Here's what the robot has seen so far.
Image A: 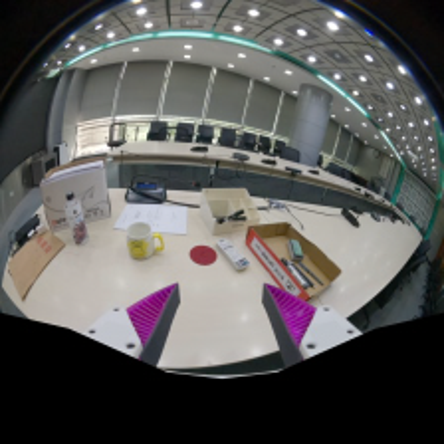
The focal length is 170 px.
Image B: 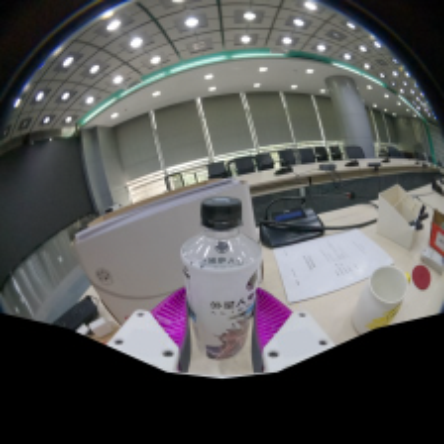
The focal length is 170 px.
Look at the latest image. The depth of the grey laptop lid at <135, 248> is 0.229 metres.
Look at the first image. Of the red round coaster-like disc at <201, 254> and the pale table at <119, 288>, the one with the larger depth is the red round coaster-like disc.
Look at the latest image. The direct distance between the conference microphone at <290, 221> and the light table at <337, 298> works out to 0.308 metres.
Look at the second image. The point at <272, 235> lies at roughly 0.499 metres from the camera.
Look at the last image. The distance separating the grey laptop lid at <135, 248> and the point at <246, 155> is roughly 5.081 metres.
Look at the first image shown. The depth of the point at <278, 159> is 2.884 metres.
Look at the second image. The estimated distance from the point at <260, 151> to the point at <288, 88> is 2.456 metres.
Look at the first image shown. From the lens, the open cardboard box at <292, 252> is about 0.628 metres away.
